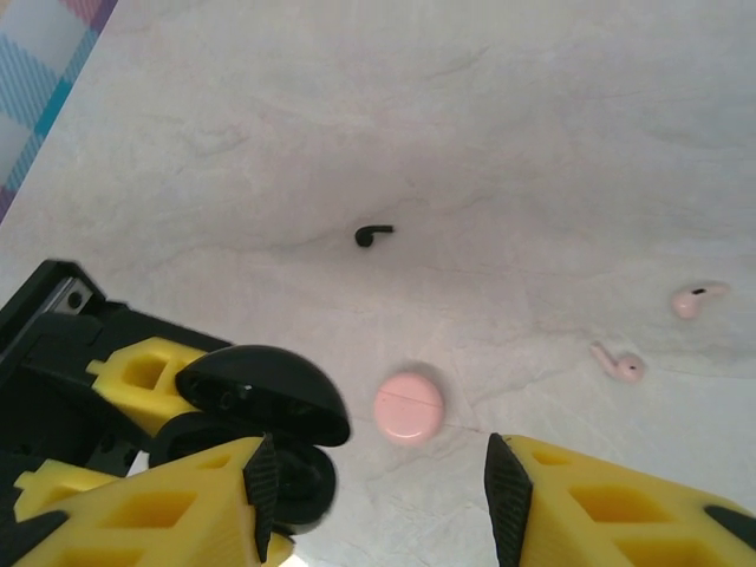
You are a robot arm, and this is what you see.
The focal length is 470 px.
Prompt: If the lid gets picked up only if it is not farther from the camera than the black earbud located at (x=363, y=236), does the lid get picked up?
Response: yes

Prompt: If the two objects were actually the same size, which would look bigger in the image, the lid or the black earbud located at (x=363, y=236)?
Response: the lid

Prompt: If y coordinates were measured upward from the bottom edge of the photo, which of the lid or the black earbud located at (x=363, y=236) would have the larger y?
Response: the black earbud

